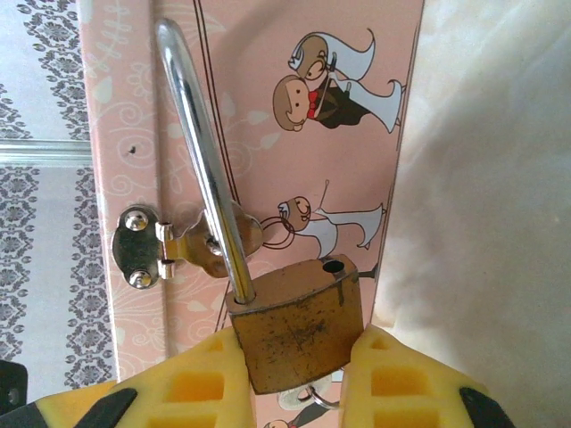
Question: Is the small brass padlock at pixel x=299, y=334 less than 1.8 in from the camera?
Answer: No.

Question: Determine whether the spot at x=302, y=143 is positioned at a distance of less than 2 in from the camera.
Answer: No.

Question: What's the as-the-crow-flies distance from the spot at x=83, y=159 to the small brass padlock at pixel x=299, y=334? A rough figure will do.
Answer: Somewhere around 30 in.

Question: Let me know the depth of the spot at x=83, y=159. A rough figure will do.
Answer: About 28 in from the camera.

